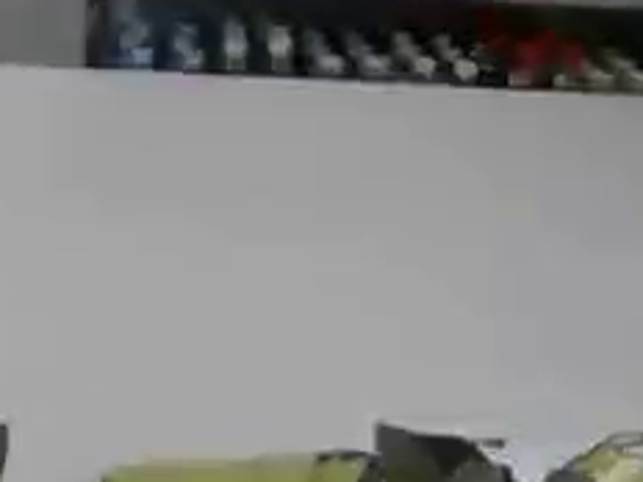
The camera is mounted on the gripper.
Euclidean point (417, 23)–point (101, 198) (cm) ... 126
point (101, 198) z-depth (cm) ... 45
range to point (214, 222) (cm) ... 44
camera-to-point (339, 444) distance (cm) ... 32
